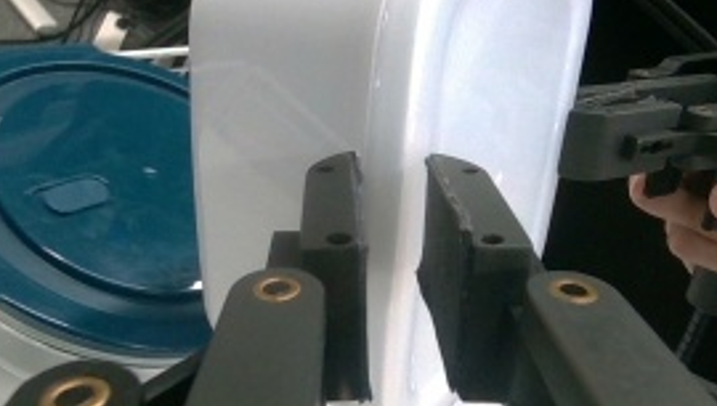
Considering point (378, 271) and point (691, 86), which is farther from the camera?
point (691, 86)

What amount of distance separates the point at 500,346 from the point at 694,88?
0.197 meters

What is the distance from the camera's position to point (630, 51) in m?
1.146

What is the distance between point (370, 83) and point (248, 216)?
0.064m

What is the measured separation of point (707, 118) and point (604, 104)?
0.109ft

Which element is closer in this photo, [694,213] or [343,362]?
[343,362]

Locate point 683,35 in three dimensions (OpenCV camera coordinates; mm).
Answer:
(604, -310, 1078)

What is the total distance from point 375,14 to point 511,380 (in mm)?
79

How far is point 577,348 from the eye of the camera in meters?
0.065

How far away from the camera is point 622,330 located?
0.069 meters

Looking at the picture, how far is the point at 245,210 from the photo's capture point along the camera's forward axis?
0.558 feet

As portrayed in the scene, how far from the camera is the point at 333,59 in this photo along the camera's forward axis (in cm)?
13.3

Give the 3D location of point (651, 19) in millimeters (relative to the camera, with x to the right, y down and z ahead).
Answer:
(560, -350, 1110)

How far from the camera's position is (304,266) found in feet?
0.271

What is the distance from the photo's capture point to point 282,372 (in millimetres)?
60

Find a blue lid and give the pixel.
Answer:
(41,200)

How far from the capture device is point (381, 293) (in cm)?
14.0

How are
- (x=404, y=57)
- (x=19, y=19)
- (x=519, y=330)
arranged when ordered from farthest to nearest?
1. (x=19, y=19)
2. (x=404, y=57)
3. (x=519, y=330)
